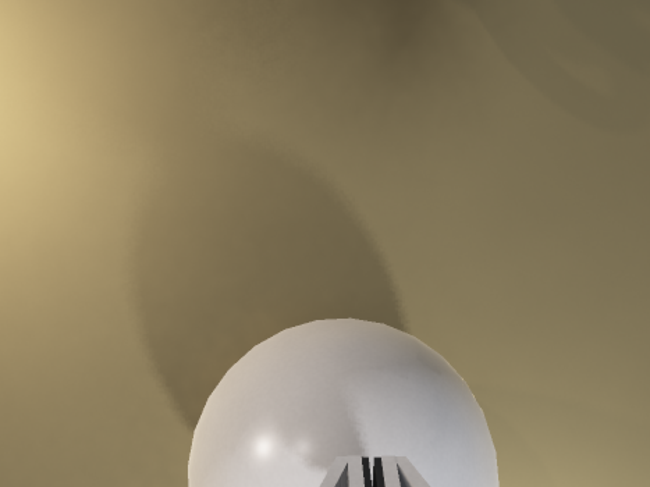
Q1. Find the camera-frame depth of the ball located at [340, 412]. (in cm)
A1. around 12.7 cm

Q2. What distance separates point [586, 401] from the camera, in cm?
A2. around 19.3 cm

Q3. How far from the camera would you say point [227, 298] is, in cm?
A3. around 19.2 cm

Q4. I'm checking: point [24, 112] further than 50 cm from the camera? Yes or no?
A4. no

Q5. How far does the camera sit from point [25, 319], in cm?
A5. around 18.9 cm

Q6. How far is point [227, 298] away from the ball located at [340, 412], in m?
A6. around 0.073 m

